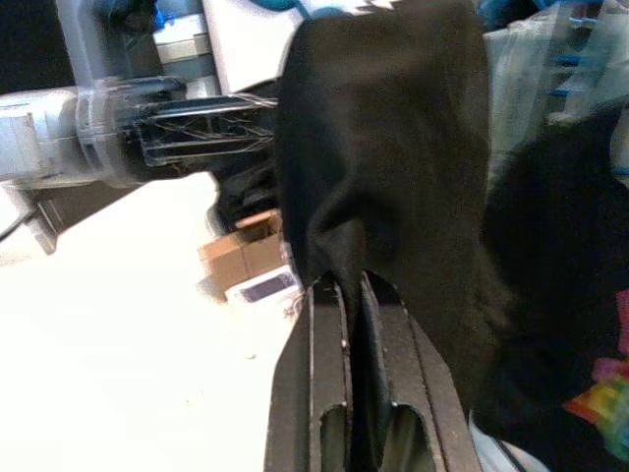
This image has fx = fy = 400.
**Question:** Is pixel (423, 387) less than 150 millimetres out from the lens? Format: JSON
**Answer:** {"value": true}

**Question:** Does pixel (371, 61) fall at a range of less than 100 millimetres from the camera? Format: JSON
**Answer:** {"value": false}

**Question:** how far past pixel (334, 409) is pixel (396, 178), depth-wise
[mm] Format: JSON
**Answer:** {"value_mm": 52}

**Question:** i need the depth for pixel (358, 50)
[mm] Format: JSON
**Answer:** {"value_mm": 124}

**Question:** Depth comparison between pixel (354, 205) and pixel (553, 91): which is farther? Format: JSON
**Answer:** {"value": "pixel (553, 91)"}

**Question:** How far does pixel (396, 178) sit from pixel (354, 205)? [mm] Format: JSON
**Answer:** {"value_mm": 18}

